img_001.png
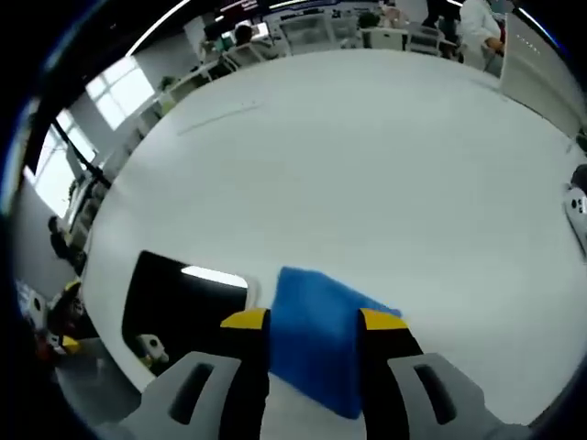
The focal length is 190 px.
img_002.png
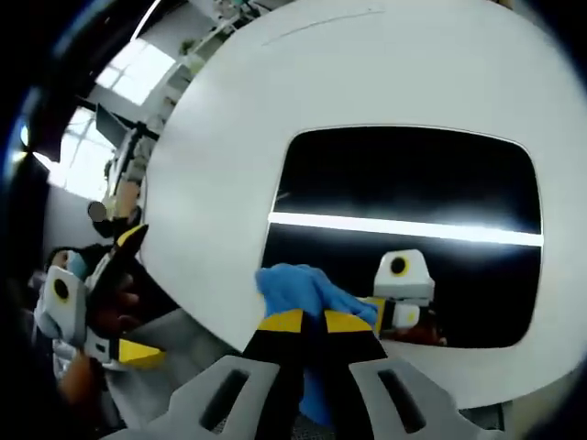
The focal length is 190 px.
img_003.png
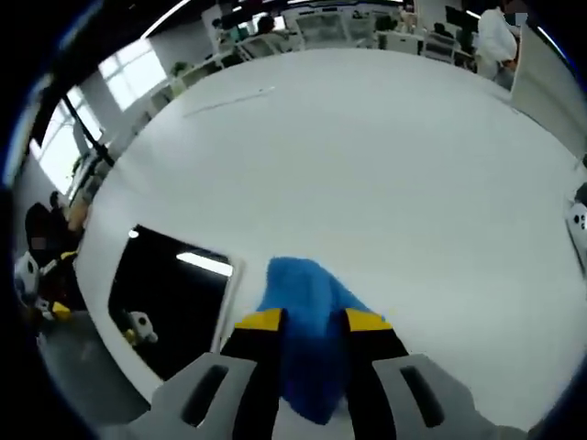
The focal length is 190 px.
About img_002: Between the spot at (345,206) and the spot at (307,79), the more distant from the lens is the spot at (307,79).
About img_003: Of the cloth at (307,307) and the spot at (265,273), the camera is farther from the spot at (265,273).
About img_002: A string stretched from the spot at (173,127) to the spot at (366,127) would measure 0.577 metres.
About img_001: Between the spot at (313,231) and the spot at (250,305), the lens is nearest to the spot at (250,305).
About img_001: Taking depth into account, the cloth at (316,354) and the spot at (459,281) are 0.138 metres apart.
